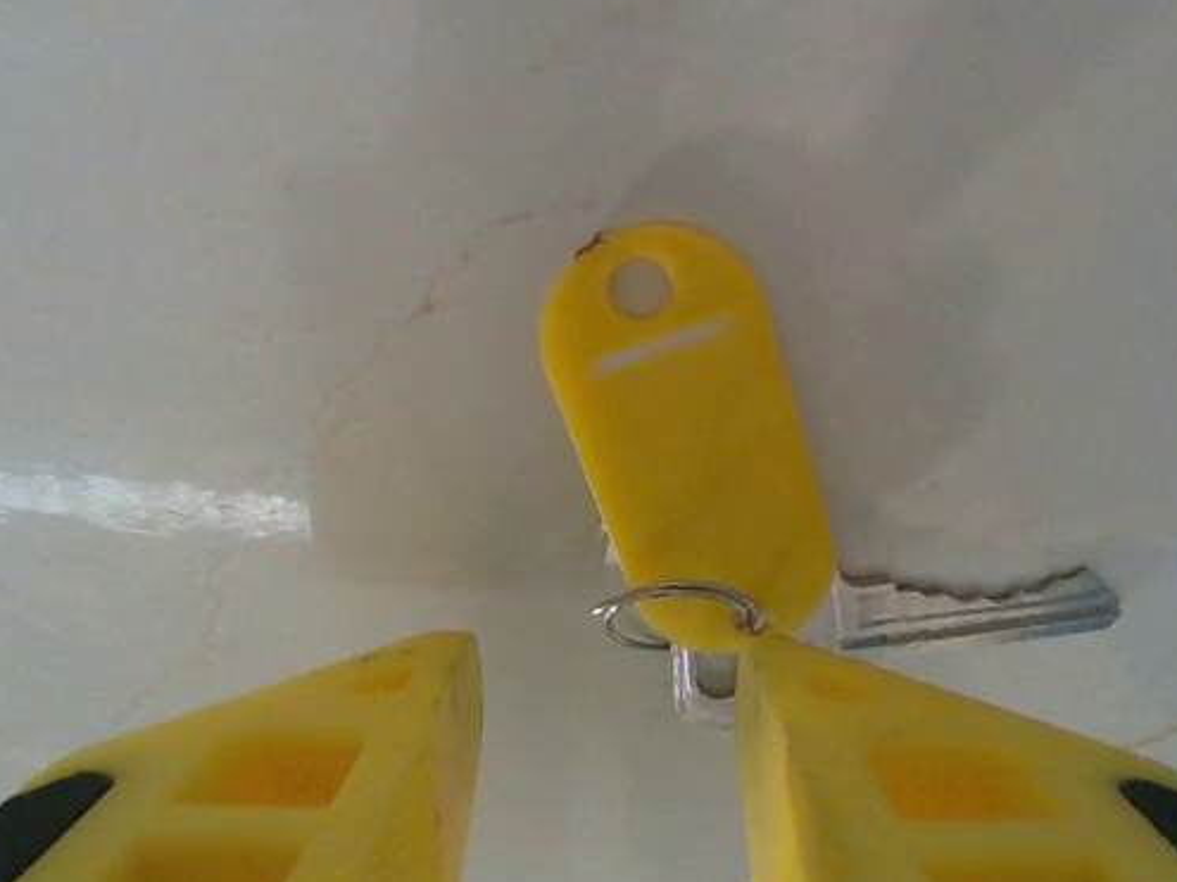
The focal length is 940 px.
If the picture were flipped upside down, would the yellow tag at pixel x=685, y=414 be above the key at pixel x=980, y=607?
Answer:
no
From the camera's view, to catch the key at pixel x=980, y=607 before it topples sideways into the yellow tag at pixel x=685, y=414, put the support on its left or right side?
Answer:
left
